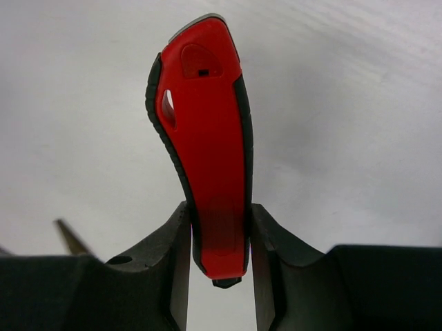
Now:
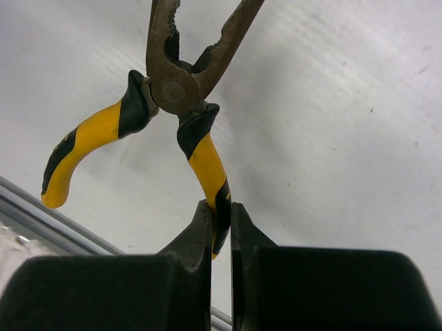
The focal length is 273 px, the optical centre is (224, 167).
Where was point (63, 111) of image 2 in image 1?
[34, 219]
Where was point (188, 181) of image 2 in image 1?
[105, 254]
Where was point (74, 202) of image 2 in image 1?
hidden
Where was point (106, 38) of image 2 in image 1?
[41, 181]
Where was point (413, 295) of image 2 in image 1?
on the gripper
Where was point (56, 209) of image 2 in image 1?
hidden
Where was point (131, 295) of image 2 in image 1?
on the gripper
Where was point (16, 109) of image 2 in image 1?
[13, 219]
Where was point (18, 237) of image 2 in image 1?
hidden
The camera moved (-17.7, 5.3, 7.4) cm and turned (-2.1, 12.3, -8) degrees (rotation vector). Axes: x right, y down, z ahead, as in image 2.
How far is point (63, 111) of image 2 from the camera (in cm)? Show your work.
In image 1: (34, 219)
Lens distortion: small
Without the rotation = (34, 219) rotated by (2.1, -12.3, 8) degrees = (-75, 181)
Disparity in x = -75 - 63 = -138 px
Pixels from centre = -75 - 224 = -299 px
Depth = (focal length * move right - pixels from centre * move ahead) / disparity = (273 * (-17.7) - (-299) * 7.4) / (-138) = (-4832.1 - (-2212.6)) / (-138) = -2619.5 / (-138) = 19.0 cm
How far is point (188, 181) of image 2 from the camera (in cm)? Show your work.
In image 1: (105, 254)
Lens distortion: small
Without the rotation = (105, 254) rotated by (2.1, -12.3, 8) degrees = (16, 230)
Disparity in x = 16 - 188 = -172 px
Pixels from centre = 16 - 224 = -208 px
Depth = (focal length * move right - pixels from centre * move ahead) / disparity = (273 * (-17.7) - (-208) * 7.4) / (-172) = (-4832.1 - (-1539.2)) / (-172) = -3292.9 / (-172) = 19.1 cm
